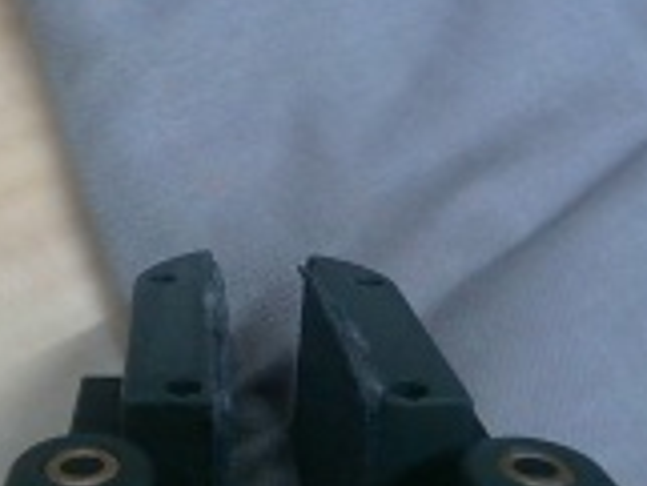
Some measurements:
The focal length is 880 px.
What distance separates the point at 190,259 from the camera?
9.8 centimeters
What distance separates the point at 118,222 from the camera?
11.2 centimeters
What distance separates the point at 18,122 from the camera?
13.2 centimeters
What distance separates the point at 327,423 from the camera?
8.4 centimeters
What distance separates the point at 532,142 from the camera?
13.0 centimeters
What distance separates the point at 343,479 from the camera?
7.9 centimeters
